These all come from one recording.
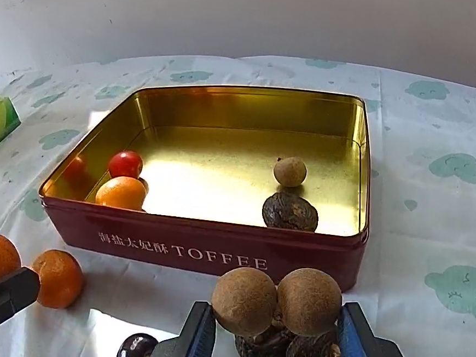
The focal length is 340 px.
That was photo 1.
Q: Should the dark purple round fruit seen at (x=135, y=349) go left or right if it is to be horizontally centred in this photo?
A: Right
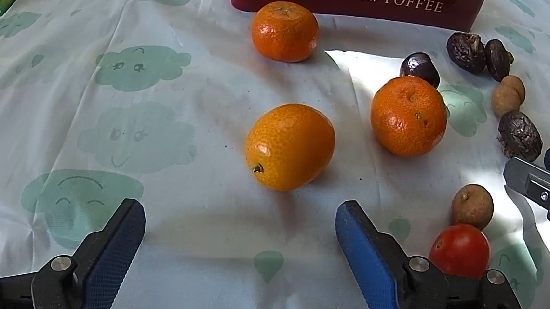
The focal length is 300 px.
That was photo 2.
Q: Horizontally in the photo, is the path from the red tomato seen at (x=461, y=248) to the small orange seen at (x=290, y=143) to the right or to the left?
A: Left
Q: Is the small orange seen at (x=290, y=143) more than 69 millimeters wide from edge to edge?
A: Nope
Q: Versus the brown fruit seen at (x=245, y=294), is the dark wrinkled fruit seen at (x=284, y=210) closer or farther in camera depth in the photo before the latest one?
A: Farther
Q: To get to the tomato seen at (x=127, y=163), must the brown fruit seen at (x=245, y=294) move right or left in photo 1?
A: Left
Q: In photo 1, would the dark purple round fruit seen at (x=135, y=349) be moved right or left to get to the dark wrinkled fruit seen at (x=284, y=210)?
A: Right
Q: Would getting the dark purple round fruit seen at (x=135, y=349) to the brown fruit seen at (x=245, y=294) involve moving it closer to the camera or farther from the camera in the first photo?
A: Closer
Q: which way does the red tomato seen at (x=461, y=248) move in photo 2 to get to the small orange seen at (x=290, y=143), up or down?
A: Up
